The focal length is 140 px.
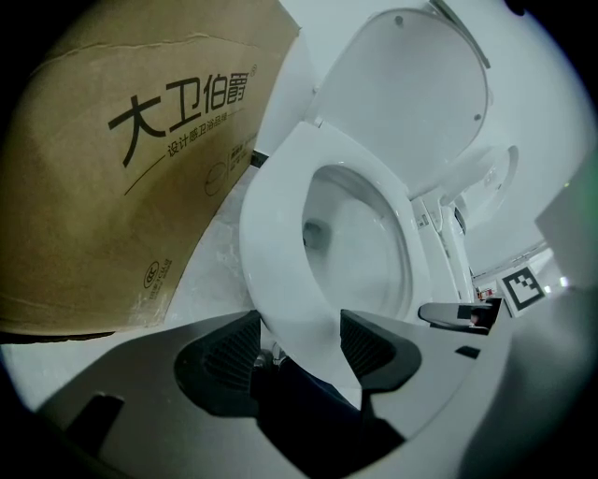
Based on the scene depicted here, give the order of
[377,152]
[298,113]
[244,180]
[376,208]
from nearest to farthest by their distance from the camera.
[377,152] → [376,208] → [298,113] → [244,180]

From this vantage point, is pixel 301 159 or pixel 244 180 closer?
pixel 301 159

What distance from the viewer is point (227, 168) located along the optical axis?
0.432 metres

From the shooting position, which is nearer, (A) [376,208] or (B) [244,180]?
(A) [376,208]

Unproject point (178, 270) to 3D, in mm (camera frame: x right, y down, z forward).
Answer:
(-363, 91, 343)

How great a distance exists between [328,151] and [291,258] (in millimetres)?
217

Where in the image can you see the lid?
[411, 102]

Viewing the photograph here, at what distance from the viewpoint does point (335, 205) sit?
15.27 inches

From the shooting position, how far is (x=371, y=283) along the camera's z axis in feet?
0.969

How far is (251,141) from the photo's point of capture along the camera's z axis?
52.9cm

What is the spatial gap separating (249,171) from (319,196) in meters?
0.516

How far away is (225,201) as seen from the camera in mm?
551

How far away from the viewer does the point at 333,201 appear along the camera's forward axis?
1.252 ft

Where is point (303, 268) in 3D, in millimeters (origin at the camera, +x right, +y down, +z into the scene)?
(3, 25, 126)

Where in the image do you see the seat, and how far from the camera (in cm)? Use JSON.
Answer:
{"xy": [279, 216], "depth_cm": 13.5}

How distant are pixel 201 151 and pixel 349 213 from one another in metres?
0.408

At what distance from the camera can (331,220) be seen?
0.415m

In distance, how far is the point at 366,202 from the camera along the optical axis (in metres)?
0.362

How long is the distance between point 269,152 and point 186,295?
0.713 meters
